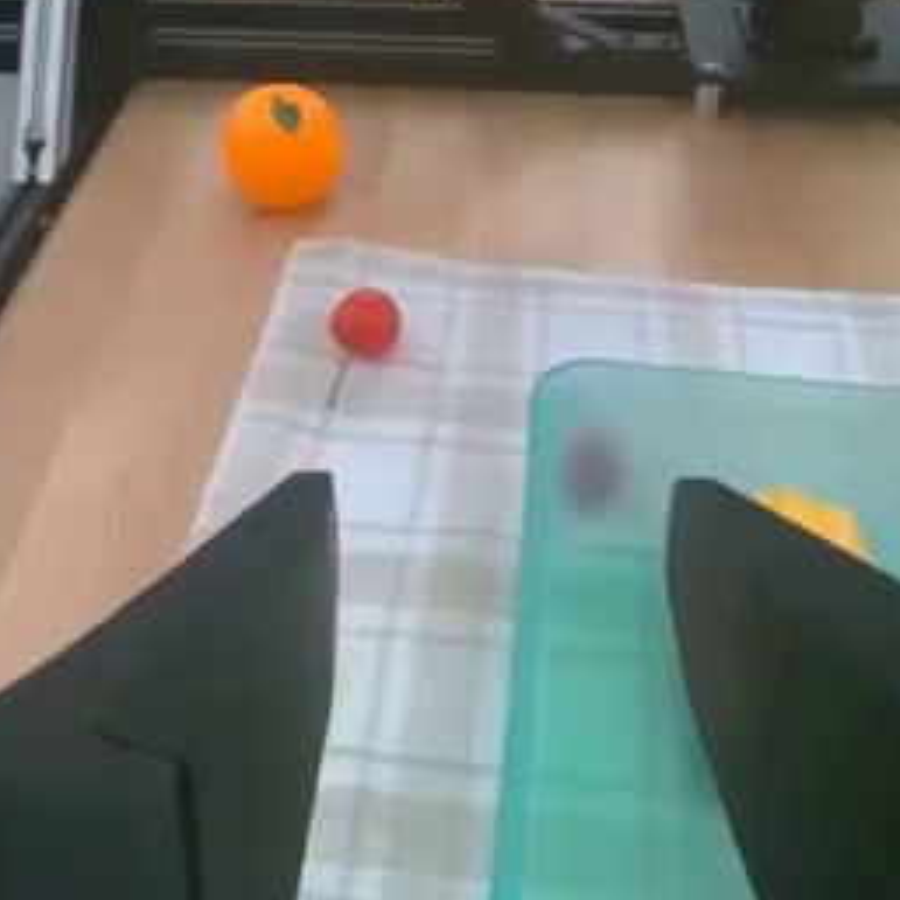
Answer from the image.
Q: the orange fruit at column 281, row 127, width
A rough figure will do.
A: Around 49 mm across.
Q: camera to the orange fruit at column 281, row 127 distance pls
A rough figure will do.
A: It's roughly 474 mm from the lens.
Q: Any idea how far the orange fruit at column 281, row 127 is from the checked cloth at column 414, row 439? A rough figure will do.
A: That's roughly 159 mm.
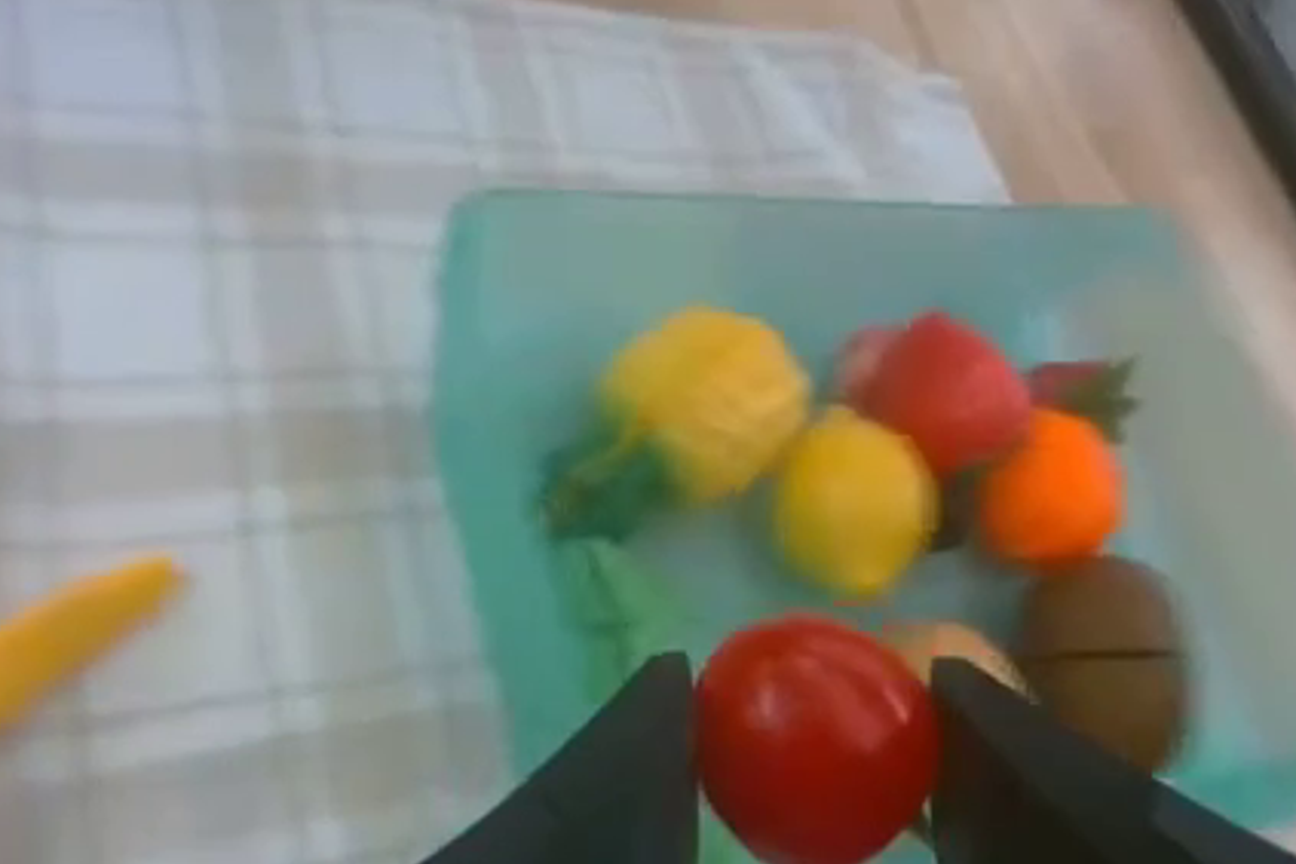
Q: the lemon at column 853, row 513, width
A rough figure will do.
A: Around 44 mm across.
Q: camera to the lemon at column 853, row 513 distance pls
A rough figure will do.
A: It's roughly 262 mm from the lens.
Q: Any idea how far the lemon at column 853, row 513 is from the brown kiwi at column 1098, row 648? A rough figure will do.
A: That's roughly 78 mm.
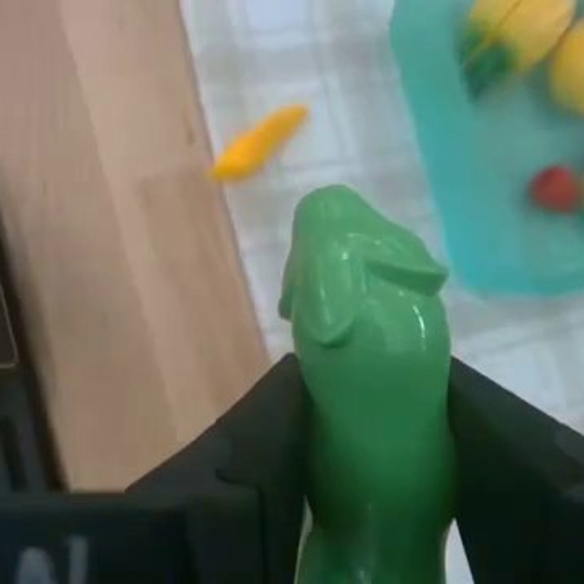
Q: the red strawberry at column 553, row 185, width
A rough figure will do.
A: Around 27 mm across.
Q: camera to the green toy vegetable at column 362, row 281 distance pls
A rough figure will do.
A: It's roughly 89 mm from the lens.
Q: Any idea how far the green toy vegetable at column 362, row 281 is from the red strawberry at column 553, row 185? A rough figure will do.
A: That's roughly 240 mm.
